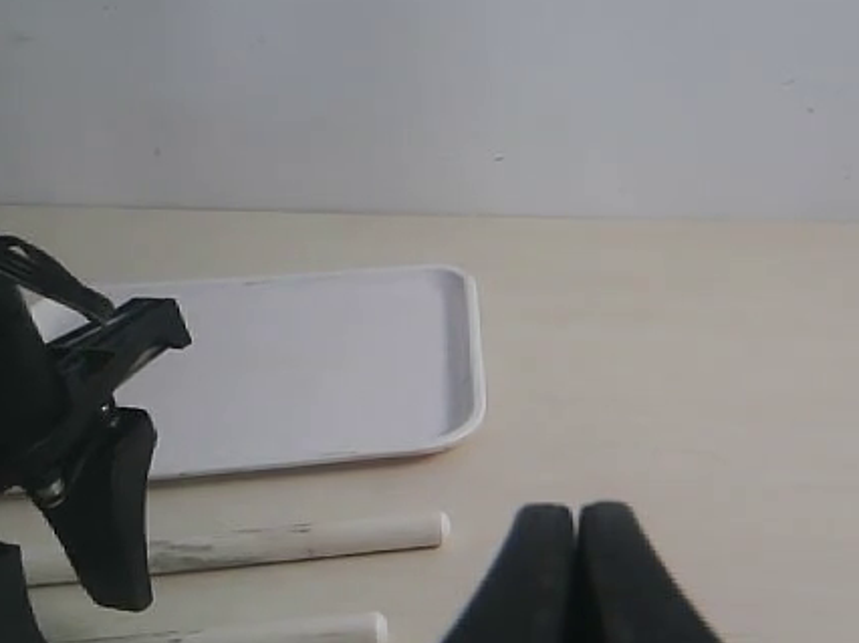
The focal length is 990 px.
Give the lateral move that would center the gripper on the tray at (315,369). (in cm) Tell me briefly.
Maybe 13.2 cm left.
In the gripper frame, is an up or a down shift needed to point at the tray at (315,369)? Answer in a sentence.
The gripper should go down.
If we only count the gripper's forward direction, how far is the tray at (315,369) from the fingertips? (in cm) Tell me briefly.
39.3 cm from the fingertips.
